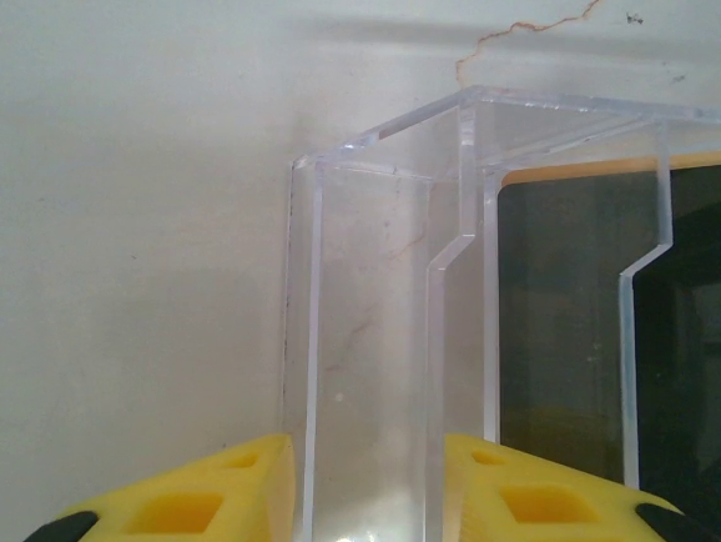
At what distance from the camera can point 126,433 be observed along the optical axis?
95 millimetres

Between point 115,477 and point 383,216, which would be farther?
point 383,216

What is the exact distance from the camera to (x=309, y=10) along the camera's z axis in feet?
0.386

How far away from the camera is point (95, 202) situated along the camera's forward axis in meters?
0.098

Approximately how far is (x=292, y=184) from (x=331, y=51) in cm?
3.5

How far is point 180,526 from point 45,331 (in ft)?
0.159

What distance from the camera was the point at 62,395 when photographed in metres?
0.093

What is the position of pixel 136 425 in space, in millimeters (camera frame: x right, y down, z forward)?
(-45, 31, 96)

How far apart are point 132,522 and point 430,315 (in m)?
0.077

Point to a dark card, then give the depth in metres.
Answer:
[568, 351], 0.106 metres

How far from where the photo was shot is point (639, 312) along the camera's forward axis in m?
0.097

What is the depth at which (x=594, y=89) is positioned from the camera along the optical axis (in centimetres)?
14.5

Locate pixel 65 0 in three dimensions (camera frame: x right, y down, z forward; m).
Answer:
(-0.061, -0.056, 0.100)

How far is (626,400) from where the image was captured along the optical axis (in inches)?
3.85

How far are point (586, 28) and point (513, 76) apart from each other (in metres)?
0.034

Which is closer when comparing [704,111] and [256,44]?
[256,44]

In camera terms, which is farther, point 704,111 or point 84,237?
point 704,111

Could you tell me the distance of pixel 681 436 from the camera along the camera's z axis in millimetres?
92
